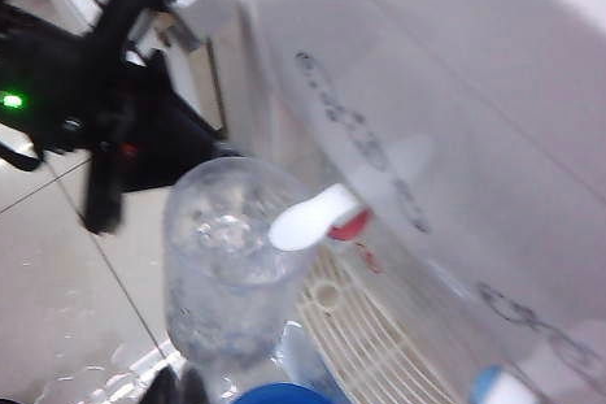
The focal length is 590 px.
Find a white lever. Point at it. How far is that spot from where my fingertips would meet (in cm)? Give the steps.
Where the fingertips would meet: pixel (172, 380), depth ≈ 9.6 cm
White lever: pixel (319, 214), depth ≈ 27.2 cm
Ahead = object depth - fingertip depth = 27.2 - 9.6 = 17.6 cm
Right of the fingertips ≈ 5.1 cm
Down from the fingertips ≈ -0.7 cm
Straight-line distance = √(ahead² + right² + down²) = √(17.6² + 5.1² + (-0.7)²) = 18.3 cm
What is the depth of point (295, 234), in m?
0.267
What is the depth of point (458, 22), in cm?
15.0
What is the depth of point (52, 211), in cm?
118.5
